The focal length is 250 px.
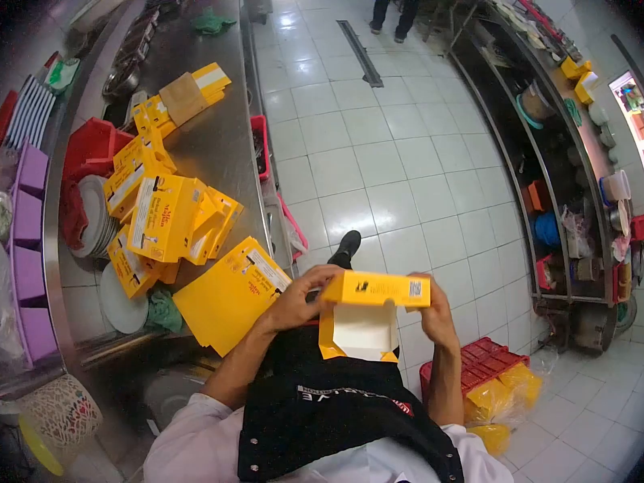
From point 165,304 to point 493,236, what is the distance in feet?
6.24

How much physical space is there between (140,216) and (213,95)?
1.588 feet

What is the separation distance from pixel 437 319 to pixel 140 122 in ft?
3.15

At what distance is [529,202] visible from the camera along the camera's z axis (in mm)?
1341

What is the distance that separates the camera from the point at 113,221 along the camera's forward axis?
46.7 cm

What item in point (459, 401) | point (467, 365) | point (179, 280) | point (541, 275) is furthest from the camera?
point (541, 275)

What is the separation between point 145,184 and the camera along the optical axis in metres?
0.37

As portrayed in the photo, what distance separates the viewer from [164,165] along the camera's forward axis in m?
0.53

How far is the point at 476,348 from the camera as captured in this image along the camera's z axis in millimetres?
1333

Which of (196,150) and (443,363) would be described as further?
(196,150)

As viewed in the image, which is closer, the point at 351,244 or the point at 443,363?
the point at 443,363

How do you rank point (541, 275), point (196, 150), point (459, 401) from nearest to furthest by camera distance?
point (459, 401) → point (196, 150) → point (541, 275)

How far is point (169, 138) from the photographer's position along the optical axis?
2.310 feet

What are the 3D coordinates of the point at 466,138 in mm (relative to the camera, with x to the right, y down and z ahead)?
(1082, -785, 1517)

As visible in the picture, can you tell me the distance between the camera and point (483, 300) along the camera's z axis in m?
1.44

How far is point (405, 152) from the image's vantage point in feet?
4.96

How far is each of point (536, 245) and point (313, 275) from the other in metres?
1.89

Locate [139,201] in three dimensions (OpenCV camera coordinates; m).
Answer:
(-0.341, -0.076, 0.366)

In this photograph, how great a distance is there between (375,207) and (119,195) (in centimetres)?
133.0

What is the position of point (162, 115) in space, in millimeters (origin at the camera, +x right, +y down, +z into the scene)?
(-497, -396, 578)

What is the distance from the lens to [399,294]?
14.63 inches

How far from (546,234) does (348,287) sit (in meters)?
1.88
